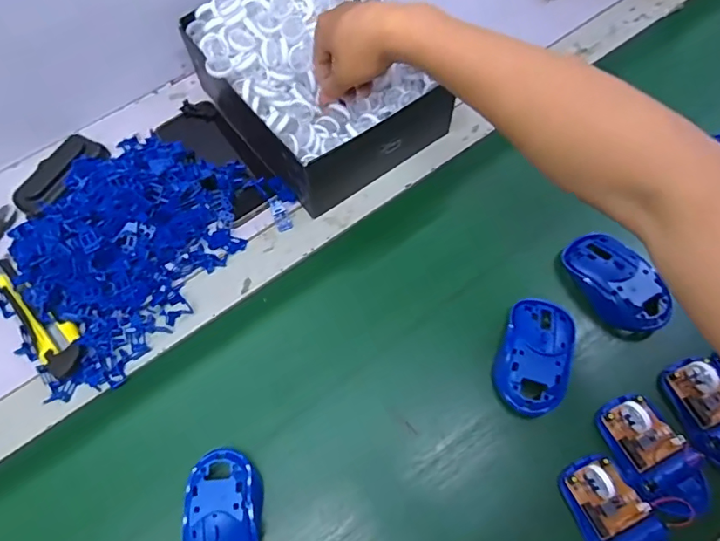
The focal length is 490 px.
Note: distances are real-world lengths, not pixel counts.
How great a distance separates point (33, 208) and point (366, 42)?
1.234 ft

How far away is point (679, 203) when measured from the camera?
287 mm

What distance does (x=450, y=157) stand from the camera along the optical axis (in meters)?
0.54

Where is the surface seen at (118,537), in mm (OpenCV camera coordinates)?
(-294, 324, 571)

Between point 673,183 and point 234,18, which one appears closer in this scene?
point 673,183

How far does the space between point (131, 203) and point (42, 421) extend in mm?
212

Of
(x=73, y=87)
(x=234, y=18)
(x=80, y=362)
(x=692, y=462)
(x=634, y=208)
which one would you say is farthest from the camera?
(x=73, y=87)

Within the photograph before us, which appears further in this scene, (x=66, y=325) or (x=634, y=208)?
(x=66, y=325)

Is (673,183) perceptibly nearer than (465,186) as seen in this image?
Yes

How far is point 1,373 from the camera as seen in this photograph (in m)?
0.43

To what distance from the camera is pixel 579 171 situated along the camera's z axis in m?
0.34

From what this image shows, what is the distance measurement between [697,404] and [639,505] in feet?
0.33

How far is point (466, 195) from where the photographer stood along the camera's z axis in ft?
1.84

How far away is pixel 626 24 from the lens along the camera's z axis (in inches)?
24.26

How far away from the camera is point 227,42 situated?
48.6cm

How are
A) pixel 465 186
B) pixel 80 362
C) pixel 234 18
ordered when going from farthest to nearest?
1. pixel 465 186
2. pixel 234 18
3. pixel 80 362

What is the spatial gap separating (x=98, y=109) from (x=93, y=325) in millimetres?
593

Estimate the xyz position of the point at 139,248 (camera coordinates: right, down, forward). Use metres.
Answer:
(-0.214, -0.021, 0.471)

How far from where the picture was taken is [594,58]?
599 mm

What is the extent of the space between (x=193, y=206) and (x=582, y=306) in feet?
1.31

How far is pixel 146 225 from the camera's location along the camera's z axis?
1.557 feet

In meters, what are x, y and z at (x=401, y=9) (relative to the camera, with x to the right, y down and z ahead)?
(0.031, -0.196, 0.381)

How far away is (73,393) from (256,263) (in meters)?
0.20
